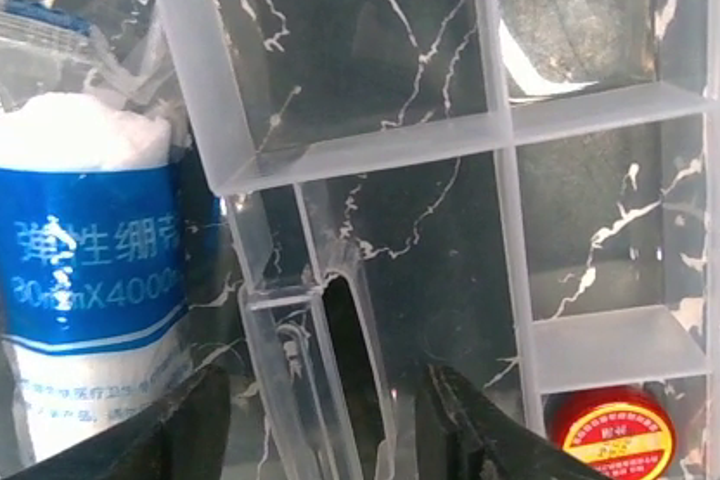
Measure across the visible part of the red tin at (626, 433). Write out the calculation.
Actual size ≈ 2.9 cm
Opposite edges: (562, 397), (672, 459)
Size in the image = √((672 - 562)² + (459 - 397)²) = 126 px
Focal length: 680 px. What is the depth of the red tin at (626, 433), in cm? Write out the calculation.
Distance from the camera = focal length × actual size / size in the image = 680 × 2.9 / 126 = 15.7 cm
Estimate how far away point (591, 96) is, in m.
0.127
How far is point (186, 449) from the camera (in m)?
0.107
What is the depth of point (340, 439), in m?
0.162
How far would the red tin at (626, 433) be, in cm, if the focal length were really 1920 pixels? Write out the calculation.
Distance from the camera = focal length × actual size / size in the image = 1920 × 2.9 / 126 = 44.2 cm
